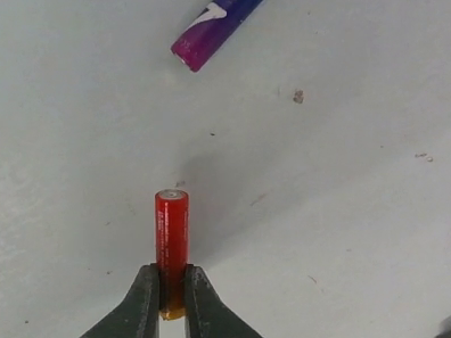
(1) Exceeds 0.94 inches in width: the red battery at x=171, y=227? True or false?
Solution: False.
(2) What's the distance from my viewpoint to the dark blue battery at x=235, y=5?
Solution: 12.1 centimetres.
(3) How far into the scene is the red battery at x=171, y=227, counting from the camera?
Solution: 13.5 centimetres.
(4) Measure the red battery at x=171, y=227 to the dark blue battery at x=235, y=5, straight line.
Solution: 6.5 centimetres.
